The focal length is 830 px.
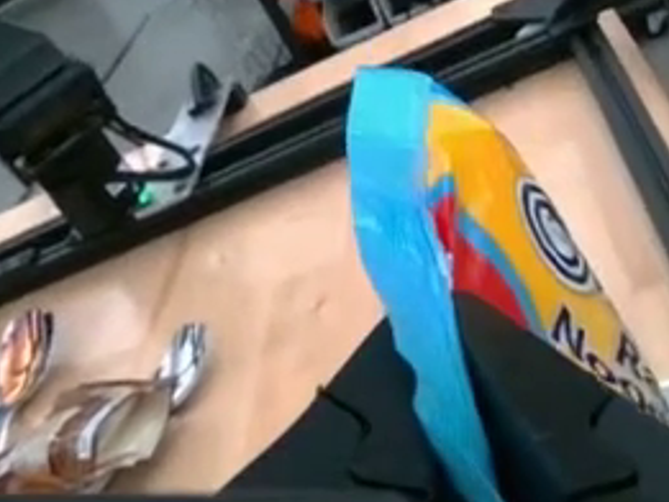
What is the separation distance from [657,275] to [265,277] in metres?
0.24

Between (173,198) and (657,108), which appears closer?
(657,108)

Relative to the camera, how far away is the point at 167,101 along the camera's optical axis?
3.64 metres

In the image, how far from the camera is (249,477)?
6.2 centimetres

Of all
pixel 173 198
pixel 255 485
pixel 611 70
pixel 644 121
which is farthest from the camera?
pixel 173 198

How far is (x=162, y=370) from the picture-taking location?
0.46m

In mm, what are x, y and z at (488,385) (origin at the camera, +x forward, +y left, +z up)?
(80, -15, -13)

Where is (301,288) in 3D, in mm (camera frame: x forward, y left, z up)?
(477, 19, -21)

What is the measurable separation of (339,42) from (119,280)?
5.657 ft

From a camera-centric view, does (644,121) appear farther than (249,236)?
No

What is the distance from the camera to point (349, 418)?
2.77 inches

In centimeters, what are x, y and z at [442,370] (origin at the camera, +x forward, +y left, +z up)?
(8.1, -1.0, -1.1)

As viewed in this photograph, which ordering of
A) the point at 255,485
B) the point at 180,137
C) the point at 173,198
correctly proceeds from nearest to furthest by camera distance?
the point at 255,485 → the point at 173,198 → the point at 180,137

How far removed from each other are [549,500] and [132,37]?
5.03 metres

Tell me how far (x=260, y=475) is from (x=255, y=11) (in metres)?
2.84

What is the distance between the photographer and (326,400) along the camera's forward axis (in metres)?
0.07

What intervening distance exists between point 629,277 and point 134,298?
339mm

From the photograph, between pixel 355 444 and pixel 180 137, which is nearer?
pixel 355 444

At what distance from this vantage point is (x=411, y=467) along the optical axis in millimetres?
63

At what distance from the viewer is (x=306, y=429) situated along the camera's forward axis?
0.07m

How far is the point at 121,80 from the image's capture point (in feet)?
14.02

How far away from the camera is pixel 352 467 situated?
0.207ft

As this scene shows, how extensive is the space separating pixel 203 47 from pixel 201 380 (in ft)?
12.39
